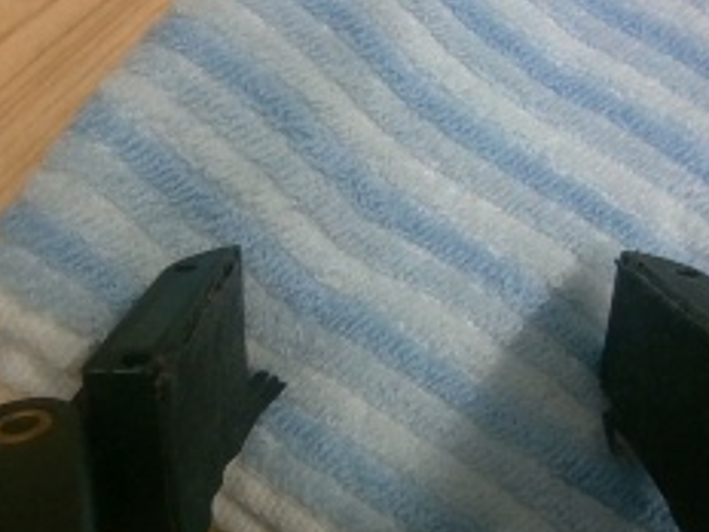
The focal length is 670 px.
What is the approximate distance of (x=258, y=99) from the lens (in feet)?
0.34

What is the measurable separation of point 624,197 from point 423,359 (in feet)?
0.15

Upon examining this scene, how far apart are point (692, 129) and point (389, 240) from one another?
60 millimetres

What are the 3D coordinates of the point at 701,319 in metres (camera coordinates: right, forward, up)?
(0.040, 0.075, -0.006)

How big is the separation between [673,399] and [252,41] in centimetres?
7.9

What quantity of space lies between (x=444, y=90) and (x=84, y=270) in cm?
6.3

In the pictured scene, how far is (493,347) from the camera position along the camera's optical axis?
96mm

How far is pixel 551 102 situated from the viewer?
115mm

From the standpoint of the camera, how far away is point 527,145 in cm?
11.1

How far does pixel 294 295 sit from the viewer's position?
0.10 metres

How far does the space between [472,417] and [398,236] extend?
29 millimetres

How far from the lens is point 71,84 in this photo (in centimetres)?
12.8

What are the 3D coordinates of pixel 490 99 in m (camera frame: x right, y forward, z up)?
(0.023, 0.113, 0.028)

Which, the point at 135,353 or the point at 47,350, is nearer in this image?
the point at 135,353

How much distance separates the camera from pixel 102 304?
3.65 inches

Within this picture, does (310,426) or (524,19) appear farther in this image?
(524,19)

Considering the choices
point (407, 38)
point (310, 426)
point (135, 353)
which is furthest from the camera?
point (407, 38)

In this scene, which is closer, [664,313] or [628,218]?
[664,313]

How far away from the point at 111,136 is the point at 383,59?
45mm

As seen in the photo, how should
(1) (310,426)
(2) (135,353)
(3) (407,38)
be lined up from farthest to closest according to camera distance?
(3) (407,38) > (1) (310,426) > (2) (135,353)

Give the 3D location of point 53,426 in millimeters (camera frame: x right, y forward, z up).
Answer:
(-30, 66, -16)

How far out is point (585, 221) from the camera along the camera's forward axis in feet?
0.35

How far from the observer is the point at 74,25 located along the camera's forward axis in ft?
0.43
